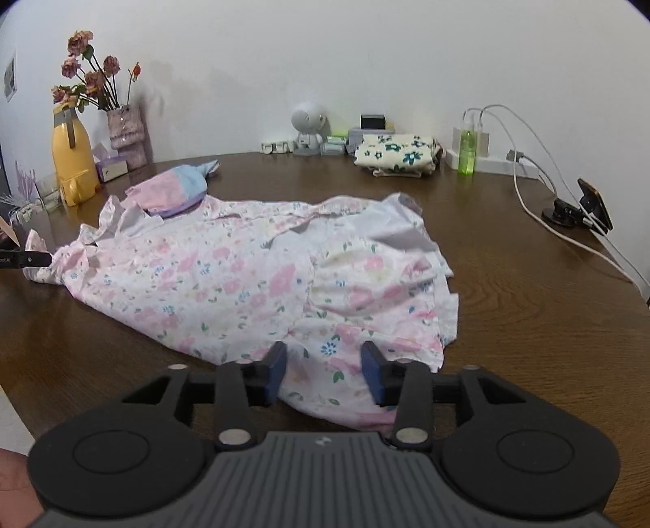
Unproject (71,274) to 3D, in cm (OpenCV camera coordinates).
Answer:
(-30.0, 0.0, 26.5)

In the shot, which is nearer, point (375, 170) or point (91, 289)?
point (91, 289)

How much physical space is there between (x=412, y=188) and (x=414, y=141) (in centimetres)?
12.8

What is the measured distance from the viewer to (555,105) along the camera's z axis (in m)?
0.479

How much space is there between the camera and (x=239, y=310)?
224 millimetres

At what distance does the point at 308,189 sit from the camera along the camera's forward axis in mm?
469

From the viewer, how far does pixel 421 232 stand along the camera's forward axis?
259 millimetres

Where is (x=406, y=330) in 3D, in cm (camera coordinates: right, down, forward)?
(4.8, 3.3, 17.5)

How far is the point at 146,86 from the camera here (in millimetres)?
770

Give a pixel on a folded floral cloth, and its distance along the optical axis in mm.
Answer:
(396, 156), 480 mm

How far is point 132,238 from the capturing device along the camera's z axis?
35.2 centimetres

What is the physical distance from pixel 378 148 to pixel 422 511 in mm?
547

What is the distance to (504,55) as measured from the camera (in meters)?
0.467

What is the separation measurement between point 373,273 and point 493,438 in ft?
0.568

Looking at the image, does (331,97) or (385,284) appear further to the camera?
(331,97)

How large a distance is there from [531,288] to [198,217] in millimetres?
406

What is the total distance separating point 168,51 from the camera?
681mm

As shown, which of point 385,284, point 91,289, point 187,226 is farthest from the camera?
point 187,226
